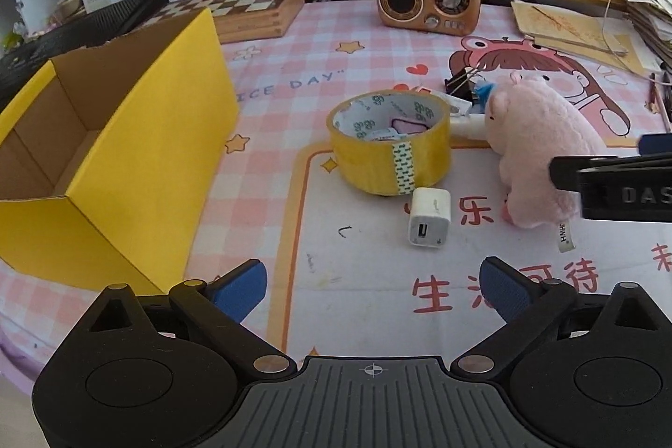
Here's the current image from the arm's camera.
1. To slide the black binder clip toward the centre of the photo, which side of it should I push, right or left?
right
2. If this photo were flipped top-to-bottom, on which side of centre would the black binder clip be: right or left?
right
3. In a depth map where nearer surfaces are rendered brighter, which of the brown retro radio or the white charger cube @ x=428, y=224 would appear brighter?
the white charger cube
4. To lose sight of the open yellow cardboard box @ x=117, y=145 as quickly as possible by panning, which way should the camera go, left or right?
right
